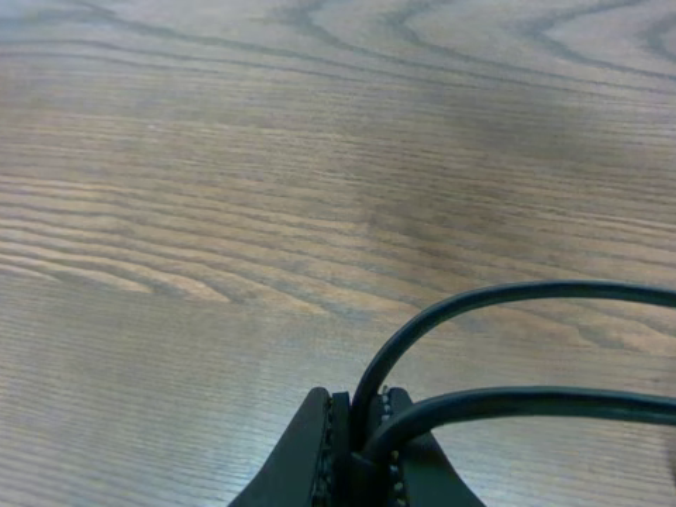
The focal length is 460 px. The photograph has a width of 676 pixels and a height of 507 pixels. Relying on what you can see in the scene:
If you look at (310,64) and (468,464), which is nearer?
(468,464)

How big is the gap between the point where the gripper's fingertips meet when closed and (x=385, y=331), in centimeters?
22.1

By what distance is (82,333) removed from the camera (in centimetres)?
33.9

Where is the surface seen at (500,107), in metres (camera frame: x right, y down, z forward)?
(0.127, -0.114, 0.351)

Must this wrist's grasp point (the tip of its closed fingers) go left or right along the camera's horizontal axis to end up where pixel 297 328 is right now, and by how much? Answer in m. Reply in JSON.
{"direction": "left", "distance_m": 0.031}

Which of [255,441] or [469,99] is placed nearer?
[255,441]

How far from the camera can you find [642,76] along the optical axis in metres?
0.344

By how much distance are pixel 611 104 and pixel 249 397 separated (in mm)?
345

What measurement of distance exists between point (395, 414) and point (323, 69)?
0.352 m

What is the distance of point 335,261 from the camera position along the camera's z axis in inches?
13.03

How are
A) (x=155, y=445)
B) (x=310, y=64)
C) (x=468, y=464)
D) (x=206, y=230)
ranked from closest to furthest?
1. (x=468, y=464)
2. (x=155, y=445)
3. (x=206, y=230)
4. (x=310, y=64)

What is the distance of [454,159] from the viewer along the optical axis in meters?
0.343

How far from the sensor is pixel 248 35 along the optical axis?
15.66 inches

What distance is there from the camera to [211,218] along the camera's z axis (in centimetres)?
35.2

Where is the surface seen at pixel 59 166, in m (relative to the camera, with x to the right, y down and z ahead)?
(-0.228, -0.071, 0.382)

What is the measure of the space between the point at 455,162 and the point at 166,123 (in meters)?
0.236

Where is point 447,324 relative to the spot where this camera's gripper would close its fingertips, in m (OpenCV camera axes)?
(0.072, 0.015, 0.214)

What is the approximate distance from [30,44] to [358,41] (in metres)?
0.299

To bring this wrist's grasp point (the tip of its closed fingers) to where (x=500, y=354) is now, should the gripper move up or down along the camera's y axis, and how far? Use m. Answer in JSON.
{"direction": "down", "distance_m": 0.033}

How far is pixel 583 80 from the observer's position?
349 millimetres

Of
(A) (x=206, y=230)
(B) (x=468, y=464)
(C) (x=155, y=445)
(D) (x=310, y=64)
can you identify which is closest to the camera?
(B) (x=468, y=464)

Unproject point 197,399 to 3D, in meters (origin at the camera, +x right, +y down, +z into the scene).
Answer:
(-0.096, 0.100, 0.316)

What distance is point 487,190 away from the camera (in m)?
0.333

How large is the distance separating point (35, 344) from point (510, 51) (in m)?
0.429

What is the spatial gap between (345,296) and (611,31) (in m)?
0.304

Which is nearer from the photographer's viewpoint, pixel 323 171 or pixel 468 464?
pixel 468 464

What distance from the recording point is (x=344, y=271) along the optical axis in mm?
328
